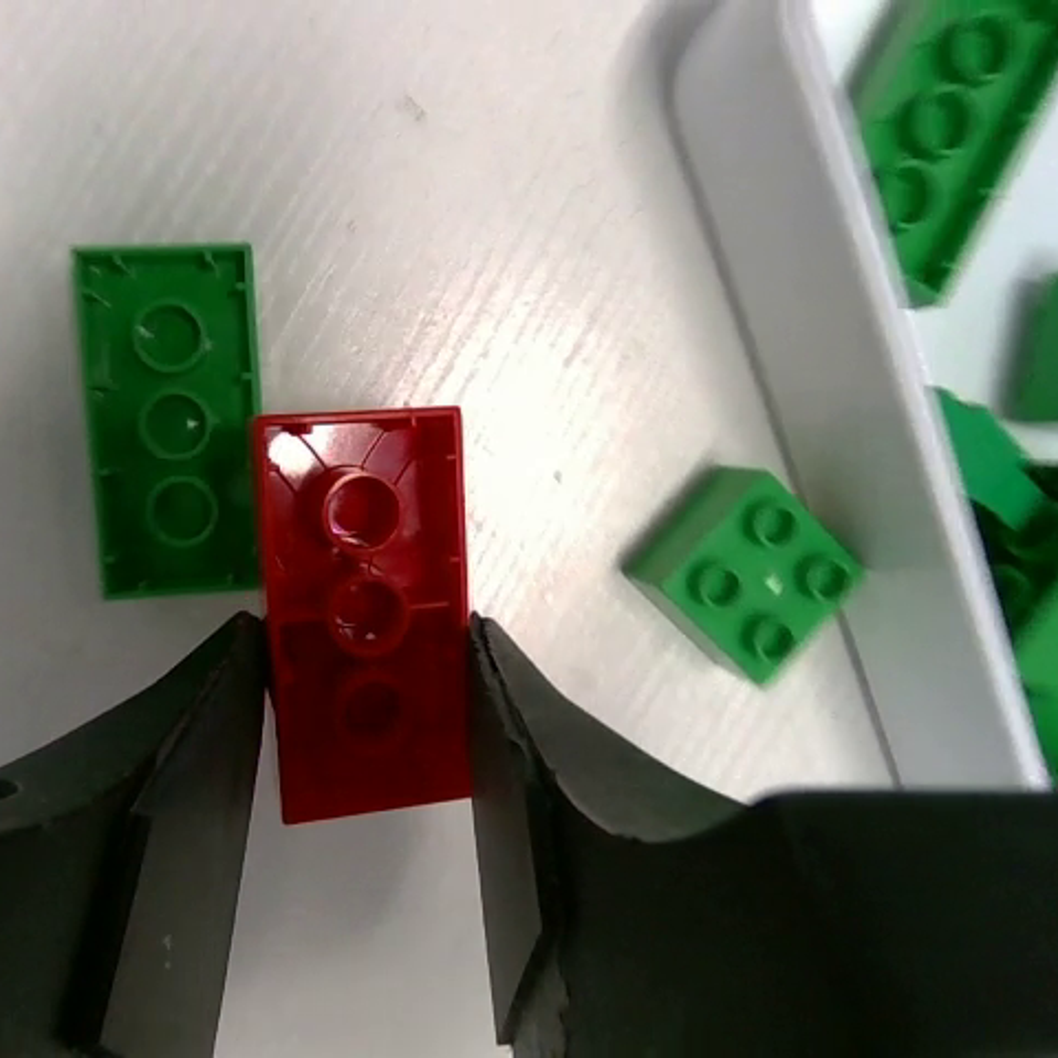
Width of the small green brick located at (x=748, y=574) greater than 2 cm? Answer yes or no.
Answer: yes
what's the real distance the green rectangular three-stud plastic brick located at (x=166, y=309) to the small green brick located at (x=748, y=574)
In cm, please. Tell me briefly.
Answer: Straight line: 12.2 cm.
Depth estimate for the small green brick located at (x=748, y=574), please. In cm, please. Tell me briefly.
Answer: Looks like 16.9 cm.
